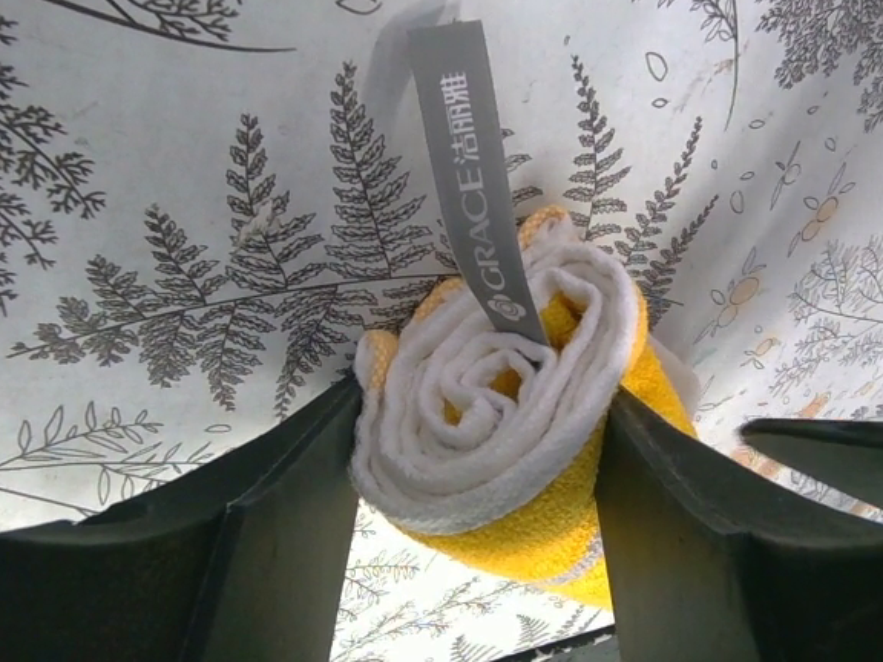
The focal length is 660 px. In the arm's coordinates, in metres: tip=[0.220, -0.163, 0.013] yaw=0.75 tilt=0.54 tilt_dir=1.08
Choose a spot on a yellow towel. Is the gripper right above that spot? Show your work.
Yellow towel: pixel (535, 547)
Where the gripper would land: (475, 387)
Gap right in the image ~ -0.004 m
Gap up in the image ~ -0.014 m
Image right, in the arm's axes = (cos(yaw), sin(yaw)) = (cos(0.75), sin(0.75)) = (0.732, 0.682)
Image up, in the arm's axes = (-sin(yaw), cos(yaw)) = (-0.682, 0.732)
Move = gap right * image right + gap up * image up = -0.004 * (0.732, 0.682) + (-0.014) * (-0.682, 0.732) = (0.007, -0.013) m
Target = tip + move = (0.220, -0.163) + (0.007, -0.013) = (0.227, -0.176) m
Distance to move = sqrt(0.007**2 + (-0.013)**2) = 0.015 m
Lined up (within 0.02 m)? 0.015 < 0.02, so yes
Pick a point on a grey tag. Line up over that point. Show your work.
Grey tag: pixel (449, 55)
Where the gripper would land: (475, 387)
Gap right in the image ~ 0.002 m
Gap up in the image ~ 0.071 m
Image right, in the arm's axes = (cos(yaw), sin(yaw)) = (cos(0.75), sin(0.75)) = (0.732, 0.682)
Image up, in the arm's axes = (-sin(yaw), cos(yaw)) = (-0.682, 0.732)
Move = gap right * image right + gap up * image up = 0.002 * (0.732, 0.682) + 0.071 * (-0.682, 0.732) = (-0.047, 0.053) m
Target = tip + move = (0.220, -0.163) + (-0.047, 0.053) = (0.173, -0.110) m
Distance to move = sqrt((-0.047)**2 + 0.053**2) = 0.071 m
Lined up before the move (within 0.02 m)? 0.071 >= 0.02, so no
